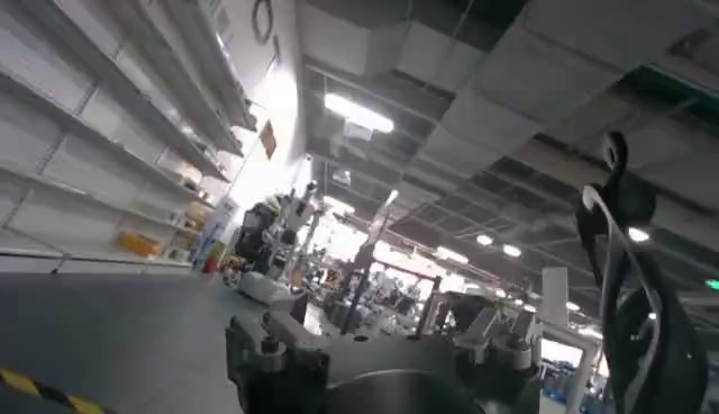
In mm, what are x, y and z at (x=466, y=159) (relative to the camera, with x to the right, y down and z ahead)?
(1618, -866, 5860)

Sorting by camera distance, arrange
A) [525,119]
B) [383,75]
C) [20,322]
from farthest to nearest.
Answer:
[383,75], [525,119], [20,322]

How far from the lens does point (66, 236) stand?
2.22 meters

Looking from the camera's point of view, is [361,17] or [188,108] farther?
[361,17]

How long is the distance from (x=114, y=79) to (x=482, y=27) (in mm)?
3969

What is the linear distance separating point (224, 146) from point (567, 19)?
3223mm

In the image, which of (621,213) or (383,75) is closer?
(621,213)

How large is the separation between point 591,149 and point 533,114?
1506mm

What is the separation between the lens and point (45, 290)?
162.8cm

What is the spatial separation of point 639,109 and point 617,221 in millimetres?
4169

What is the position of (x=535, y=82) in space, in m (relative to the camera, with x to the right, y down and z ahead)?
(1.685, -1.292, 3.637)

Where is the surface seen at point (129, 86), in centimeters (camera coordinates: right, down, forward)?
(-125.7, -68.6, 197.5)

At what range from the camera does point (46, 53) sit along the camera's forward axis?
1653 mm

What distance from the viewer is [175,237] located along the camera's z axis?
3620mm

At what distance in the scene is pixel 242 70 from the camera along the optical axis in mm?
3873

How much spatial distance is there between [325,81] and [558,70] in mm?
4069

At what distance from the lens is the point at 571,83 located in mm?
3390

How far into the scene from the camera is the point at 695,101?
3.69m

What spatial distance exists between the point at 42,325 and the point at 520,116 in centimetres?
439.2

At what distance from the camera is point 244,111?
353.5cm

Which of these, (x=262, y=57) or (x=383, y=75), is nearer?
(x=262, y=57)

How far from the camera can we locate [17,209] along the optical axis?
1.82 metres

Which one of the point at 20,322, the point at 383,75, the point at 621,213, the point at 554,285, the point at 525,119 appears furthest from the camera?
the point at 383,75
